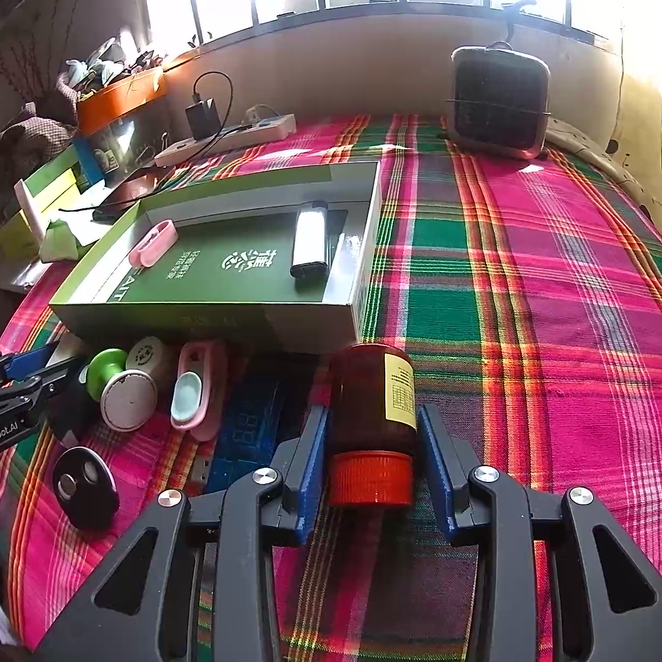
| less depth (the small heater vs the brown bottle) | the brown bottle |
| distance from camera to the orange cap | 4 inches |
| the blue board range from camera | 5 inches |
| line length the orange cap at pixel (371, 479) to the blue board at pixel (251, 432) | 2 inches |
